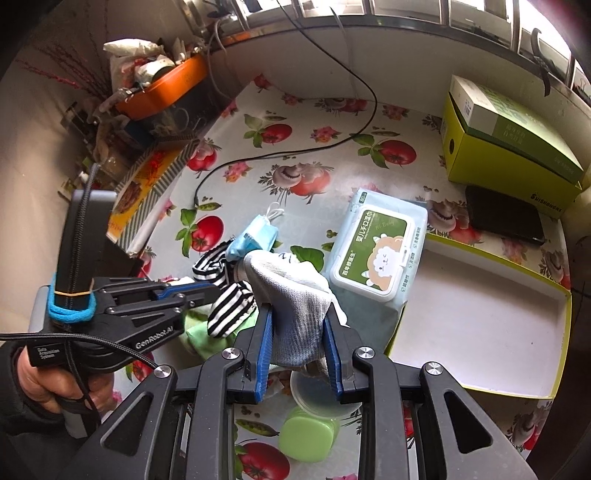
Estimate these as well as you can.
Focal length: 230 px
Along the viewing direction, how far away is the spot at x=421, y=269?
about 24.6 cm
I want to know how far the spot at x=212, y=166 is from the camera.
about 42.3 cm
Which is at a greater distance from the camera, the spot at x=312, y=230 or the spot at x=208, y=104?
the spot at x=208, y=104
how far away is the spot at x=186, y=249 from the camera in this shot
about 35.5 cm
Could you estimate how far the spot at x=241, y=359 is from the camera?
about 7.7 cm
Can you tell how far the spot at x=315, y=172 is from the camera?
about 35.6 cm
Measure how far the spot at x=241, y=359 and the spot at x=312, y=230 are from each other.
about 24.7 cm
